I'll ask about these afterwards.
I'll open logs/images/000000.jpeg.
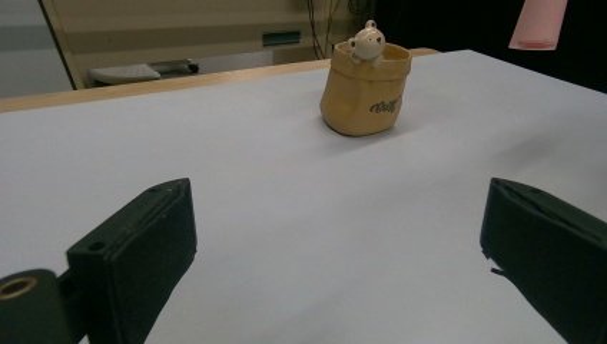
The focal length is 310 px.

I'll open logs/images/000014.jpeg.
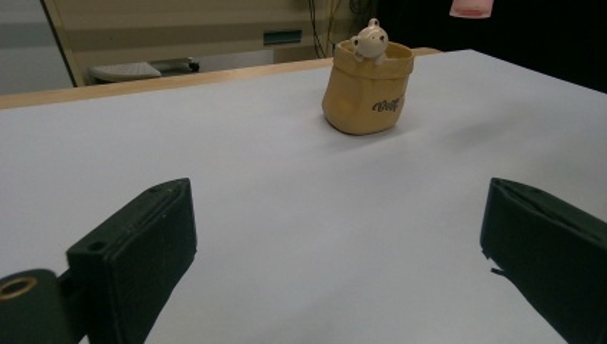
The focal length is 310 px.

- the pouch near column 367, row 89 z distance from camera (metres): 0.289
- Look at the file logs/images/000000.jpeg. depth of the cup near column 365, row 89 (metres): 0.289
